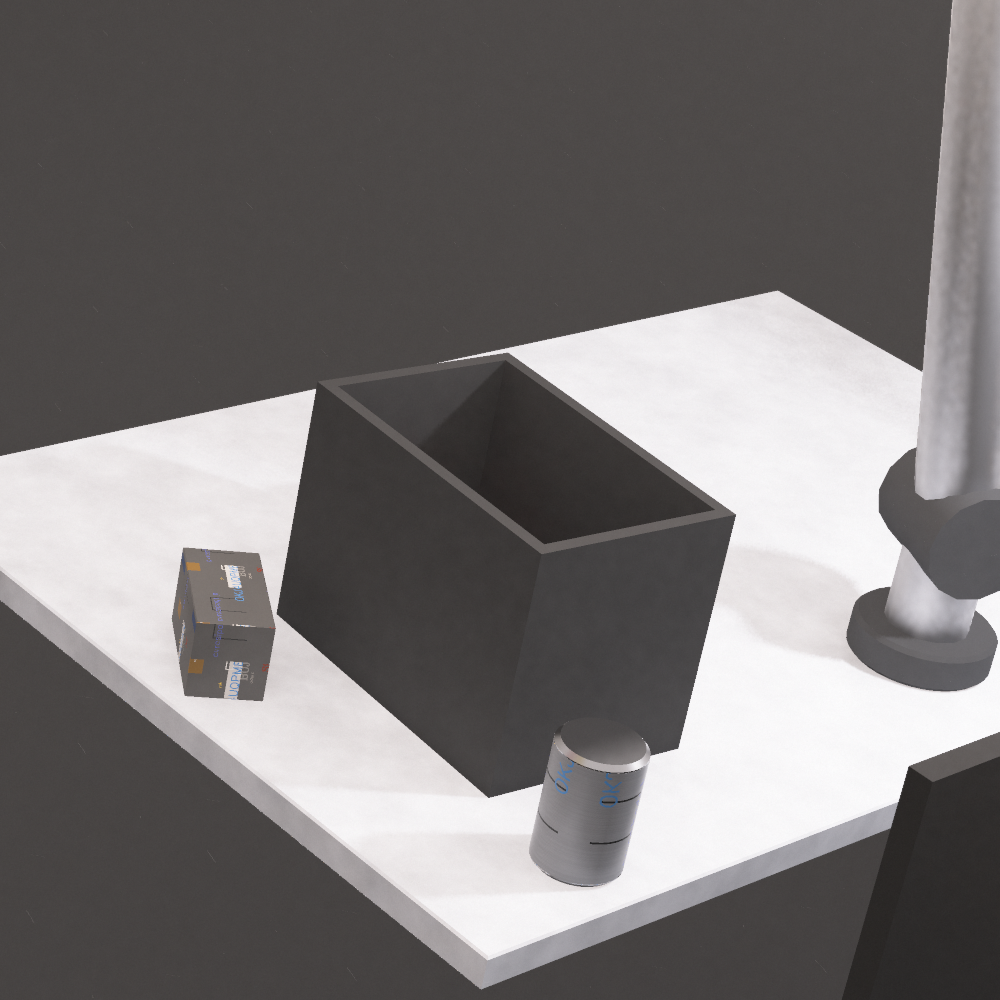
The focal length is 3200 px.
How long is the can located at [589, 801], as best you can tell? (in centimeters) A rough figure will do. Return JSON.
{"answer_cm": 13}
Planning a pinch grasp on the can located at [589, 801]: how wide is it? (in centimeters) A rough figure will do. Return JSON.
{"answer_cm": 7}
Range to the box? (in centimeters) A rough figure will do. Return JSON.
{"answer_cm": 254}
